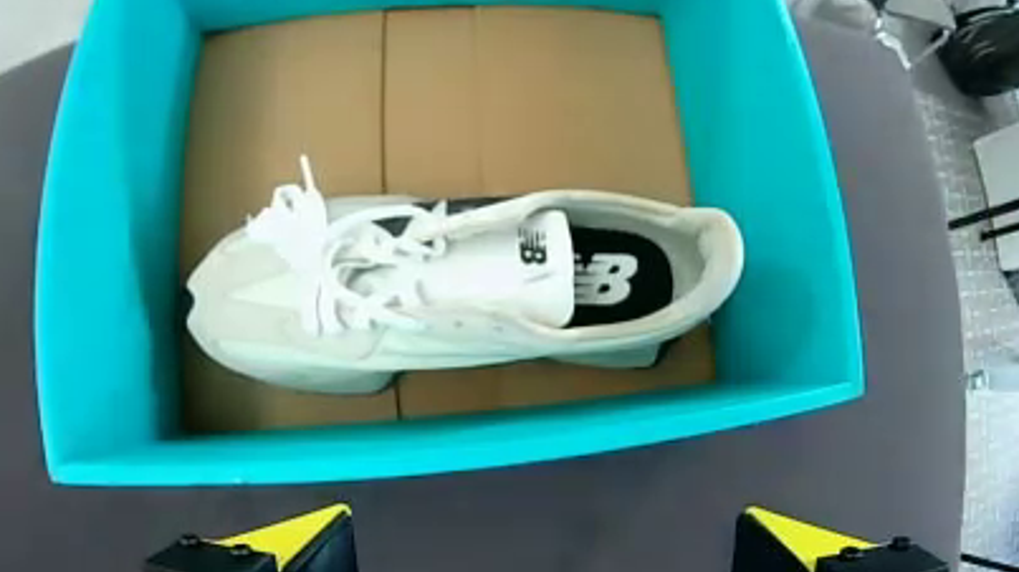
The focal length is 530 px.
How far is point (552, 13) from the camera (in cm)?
34.8
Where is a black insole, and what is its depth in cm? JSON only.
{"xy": [623, 272], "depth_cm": 27.3}
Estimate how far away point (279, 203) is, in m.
0.234
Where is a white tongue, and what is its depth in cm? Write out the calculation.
Pixel: (517, 269)
Edge pixels: (410, 269), (572, 269)
Apparent size = 572 − 410 = 162 px
Actual size ≈ 7.1 cm
Depth = focal length × actual size ÷ apparent size = 530 × 7.1 ÷ 162 = 23.2 cm
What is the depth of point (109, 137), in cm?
19.3
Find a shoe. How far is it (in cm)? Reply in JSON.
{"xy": [337, 294], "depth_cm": 22.2}
